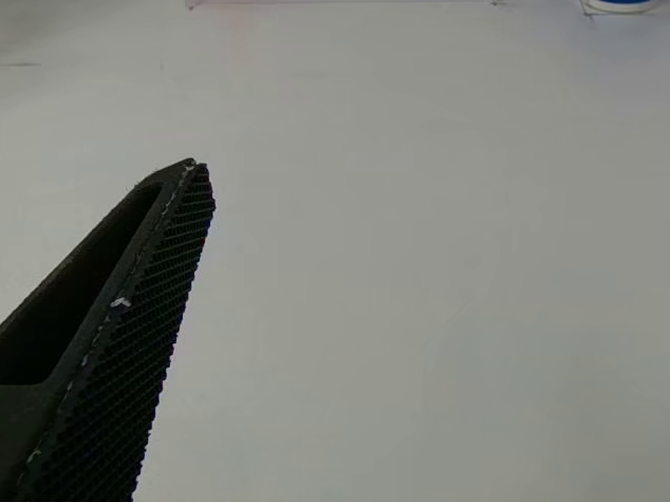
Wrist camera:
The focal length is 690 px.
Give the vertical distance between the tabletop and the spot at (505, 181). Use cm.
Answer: 0.0 centimeters.
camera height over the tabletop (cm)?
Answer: 21.3 centimeters.
